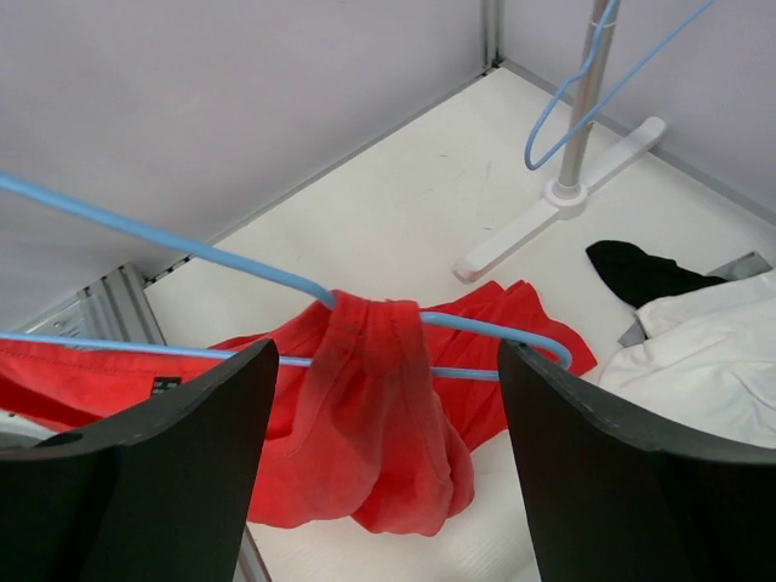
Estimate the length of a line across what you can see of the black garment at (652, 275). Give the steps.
Physical size ≈ 6.4 cm
Edges: (641, 306), (660, 257)
Apparent size = sqrt((660 - 641)^2 + (306 - 257)^2) = 53 px
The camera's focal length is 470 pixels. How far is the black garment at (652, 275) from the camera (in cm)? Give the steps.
Depth = focal length * physical size / apparent size = 470 * 6.4 / 53 = 56.8 cm
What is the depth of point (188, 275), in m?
0.708
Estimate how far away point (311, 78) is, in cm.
70.6
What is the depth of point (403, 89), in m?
0.817
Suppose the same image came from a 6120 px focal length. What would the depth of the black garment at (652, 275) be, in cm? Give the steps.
Depth = focal length * physical size / apparent size = 6120 * 6.4 / 53 = 739.0 cm
